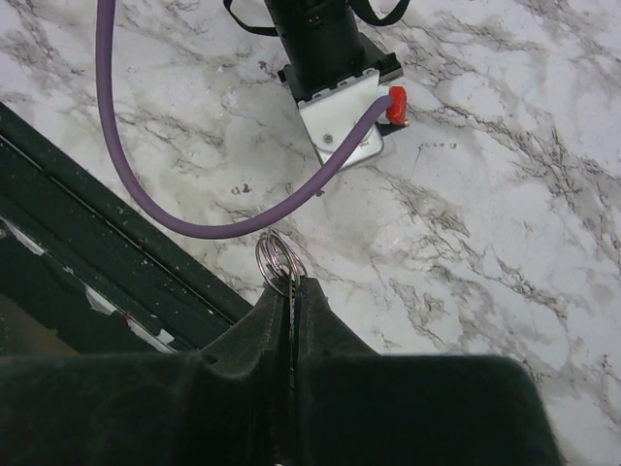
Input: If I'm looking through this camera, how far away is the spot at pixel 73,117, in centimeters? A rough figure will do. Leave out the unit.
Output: 40
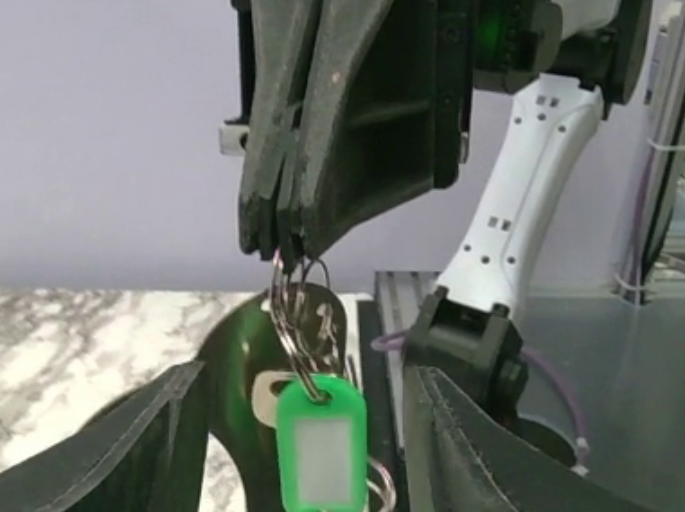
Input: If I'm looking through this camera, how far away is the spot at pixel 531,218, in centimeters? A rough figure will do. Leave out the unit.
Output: 51
